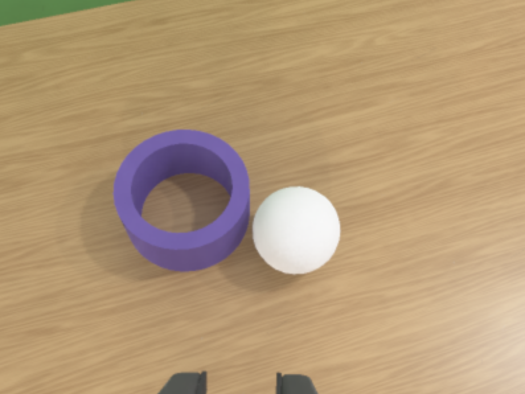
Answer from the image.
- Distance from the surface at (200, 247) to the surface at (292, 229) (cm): 6.9 cm
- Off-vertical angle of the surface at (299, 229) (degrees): 68 deg
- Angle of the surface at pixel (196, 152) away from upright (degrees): 1 deg
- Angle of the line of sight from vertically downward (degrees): 26 deg
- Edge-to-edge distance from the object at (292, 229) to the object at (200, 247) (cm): 0.7 cm
